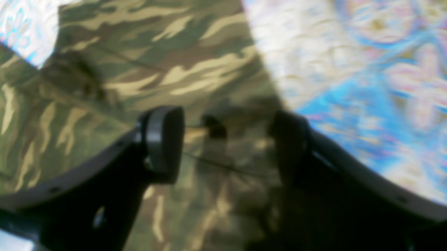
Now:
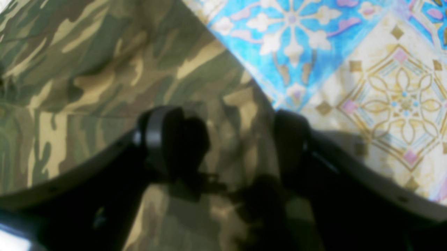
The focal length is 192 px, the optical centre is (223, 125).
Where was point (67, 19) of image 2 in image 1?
[180, 63]
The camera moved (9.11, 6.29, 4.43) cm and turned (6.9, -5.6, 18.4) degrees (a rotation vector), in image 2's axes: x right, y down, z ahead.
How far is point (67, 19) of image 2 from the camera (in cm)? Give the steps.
Same point in image 1: (180, 63)
Lens distortion: small
Without the rotation = (180, 63) rotated by (-6.9, 5.6, -18.4) degrees = (187, 101)
Disparity in x = 187 - 67 = 120 px
Pixels from centre = 187 - 223 = -36 px
Depth = (focal length * move right - pixels from centre * move ahead) / disparity = (192 * 9.11 - (-36) * 4.43) / 120 = (1749.12 - (-159.48)) / 120 = 1908.6 / 120 = 15.9 cm
